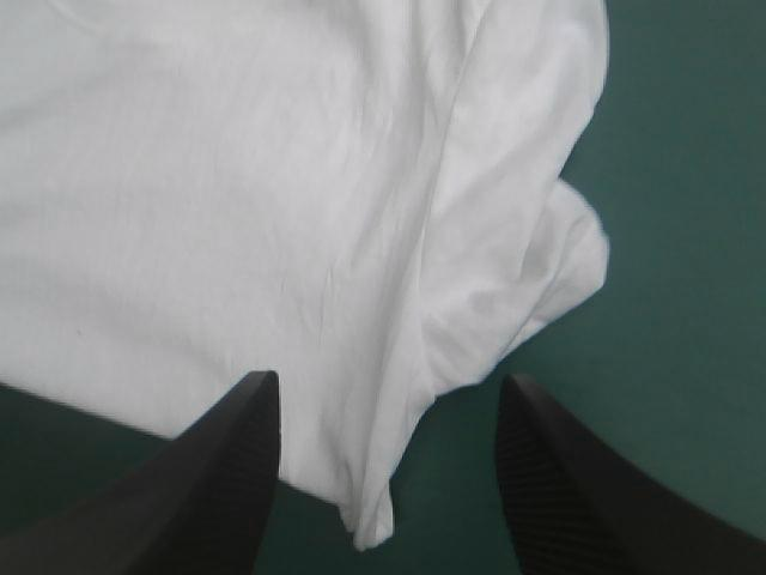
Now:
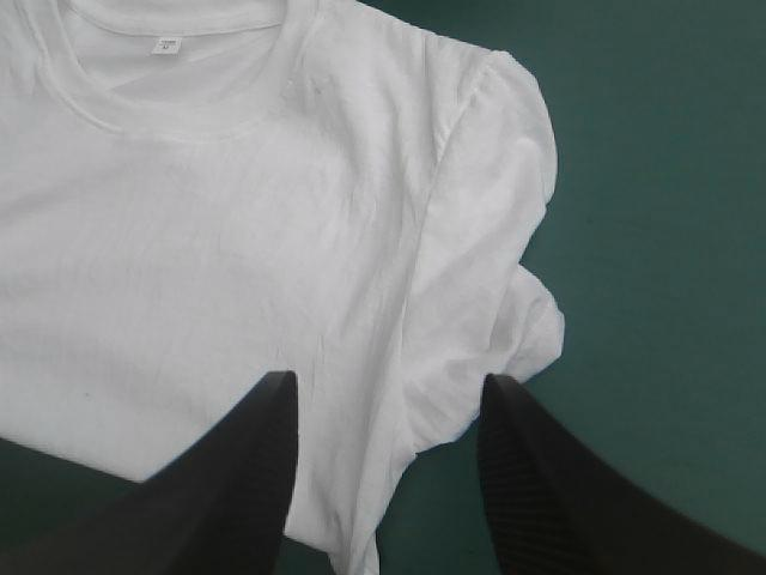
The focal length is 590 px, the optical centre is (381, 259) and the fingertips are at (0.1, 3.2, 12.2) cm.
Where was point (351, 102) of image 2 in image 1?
out of view
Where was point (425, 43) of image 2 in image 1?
out of view
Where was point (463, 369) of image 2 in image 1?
[490, 301]
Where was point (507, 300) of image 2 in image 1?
[543, 220]
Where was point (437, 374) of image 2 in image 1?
[460, 307]
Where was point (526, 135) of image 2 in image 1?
[571, 20]
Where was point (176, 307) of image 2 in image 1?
[171, 234]
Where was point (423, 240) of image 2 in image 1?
[446, 150]
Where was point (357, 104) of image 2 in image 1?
out of view
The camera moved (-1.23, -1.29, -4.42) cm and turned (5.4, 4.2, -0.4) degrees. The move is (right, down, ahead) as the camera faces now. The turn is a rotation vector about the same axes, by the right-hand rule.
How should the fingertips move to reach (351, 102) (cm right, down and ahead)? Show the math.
Match in image 1: out of view, so can't triangulate
Depth ≈ 32.7 cm
Right of the camera = (x − centre x) × depth ÷ focal length = (351 − 381) × 32.7 ÷ 590 = -1.7 cm
Down from the camera = (y − centre y) × depth ÷ focal length = (102 − 259) × 32.7 ÷ 590 = -8.7 cm
From the fingertips = (right, down, depth) − fingertips = (-1.7, -8.7, 32.7) − (0.1, 3.2, 12.2) = (-1.8, -11.9, 20.5) cm
Is that point where the fingertips would close? no
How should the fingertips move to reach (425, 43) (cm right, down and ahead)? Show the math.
Match in image 1: out of view, so can't triangulate
Depth ≈ 30.1 cm
Right of the camera = (x − centre x) × depth ÷ focal length = (425 − 381) × 30.1 ÷ 590 = 2.2 cm
Down from the camera = (y − centre y) × depth ÷ focal length = (43 − 259) × 30.1 ÷ 590 = -11.0 cm
From the fingertips = (right, down, depth) − fingertips = (2.2, -11.0, 30.1) − (0.1, 3.2, 12.2) = (2.1, -14.2, 17.9) cm
Is that point where the fingertips would close? no
